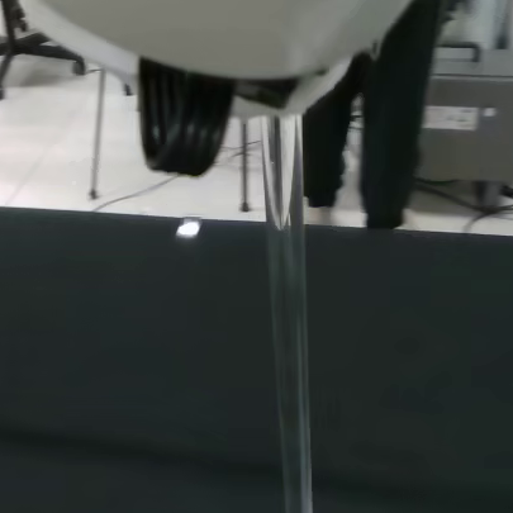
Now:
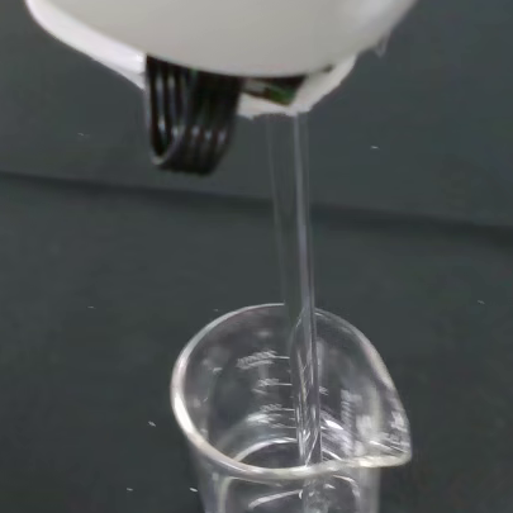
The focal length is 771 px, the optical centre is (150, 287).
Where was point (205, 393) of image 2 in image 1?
out of view
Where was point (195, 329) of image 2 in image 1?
out of view
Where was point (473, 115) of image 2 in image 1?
[259, 370]
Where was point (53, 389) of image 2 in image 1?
out of view
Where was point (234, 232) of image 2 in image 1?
[82, 467]
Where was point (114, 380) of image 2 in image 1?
out of view
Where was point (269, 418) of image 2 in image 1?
out of view
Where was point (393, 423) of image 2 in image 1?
out of view
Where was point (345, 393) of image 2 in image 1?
out of view
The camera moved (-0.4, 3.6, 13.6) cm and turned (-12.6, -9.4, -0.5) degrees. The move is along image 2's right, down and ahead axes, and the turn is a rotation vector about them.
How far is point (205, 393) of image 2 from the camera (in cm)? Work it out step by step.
In image 1: out of view, so can't triangulate
Estimated depth ≈ 27.6 cm
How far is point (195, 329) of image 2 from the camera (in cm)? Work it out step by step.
In image 1: out of view, so can't triangulate
Estimated depth ≈ 39.5 cm
